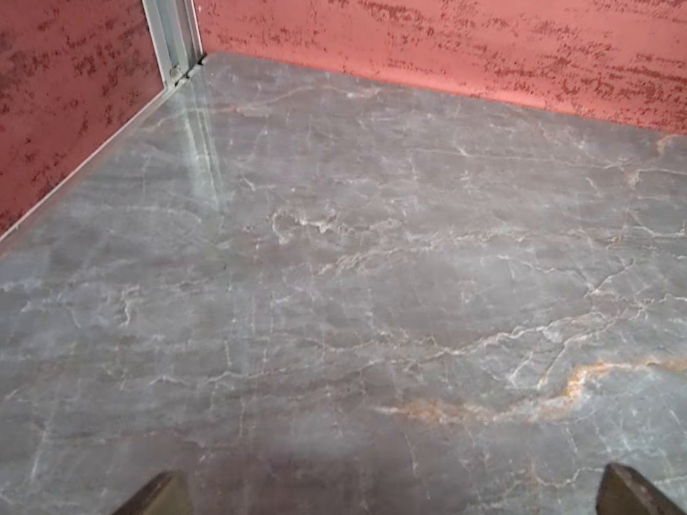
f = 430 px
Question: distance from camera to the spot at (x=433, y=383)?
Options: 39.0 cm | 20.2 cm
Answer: 20.2 cm

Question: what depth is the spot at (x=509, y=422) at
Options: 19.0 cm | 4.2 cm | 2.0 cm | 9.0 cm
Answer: 19.0 cm

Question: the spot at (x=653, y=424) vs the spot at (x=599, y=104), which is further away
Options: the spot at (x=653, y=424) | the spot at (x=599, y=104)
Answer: the spot at (x=599, y=104)

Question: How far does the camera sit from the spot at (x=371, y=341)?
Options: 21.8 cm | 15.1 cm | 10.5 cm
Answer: 21.8 cm

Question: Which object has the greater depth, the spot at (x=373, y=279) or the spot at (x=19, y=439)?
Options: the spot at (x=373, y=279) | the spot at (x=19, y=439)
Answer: the spot at (x=373, y=279)

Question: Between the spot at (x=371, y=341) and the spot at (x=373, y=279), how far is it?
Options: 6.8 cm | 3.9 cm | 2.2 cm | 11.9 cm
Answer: 3.9 cm

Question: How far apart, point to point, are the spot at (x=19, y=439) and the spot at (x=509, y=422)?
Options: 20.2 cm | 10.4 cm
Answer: 20.2 cm

